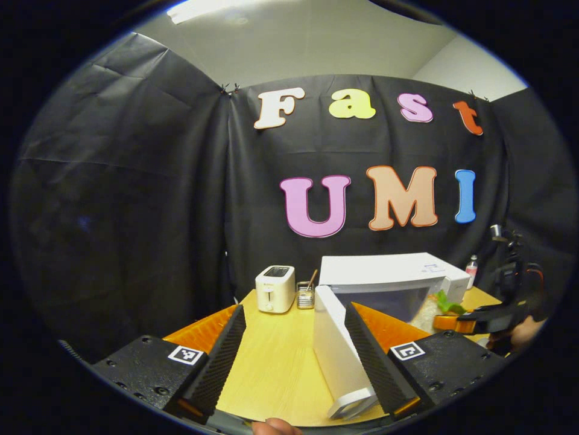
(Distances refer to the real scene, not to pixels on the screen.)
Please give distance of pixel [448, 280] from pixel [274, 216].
0.727 m.
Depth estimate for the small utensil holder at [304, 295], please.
0.717 m.
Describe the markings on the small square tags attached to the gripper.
Black-and-white fiducial marker patterns
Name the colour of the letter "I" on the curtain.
The letter "I" is blue.
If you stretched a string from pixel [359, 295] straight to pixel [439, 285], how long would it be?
0.213 m.
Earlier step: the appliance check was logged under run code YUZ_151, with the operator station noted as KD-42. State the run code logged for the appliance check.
YUZ_151
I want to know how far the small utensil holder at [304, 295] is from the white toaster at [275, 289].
0.159 m.
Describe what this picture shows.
A black two-jawed gripper with orange parts faces a wooden table holding a white toaster, a small utensil holder and a large white appliance, with colourful letters spelling "Fast UMI" on a black curtain behind.
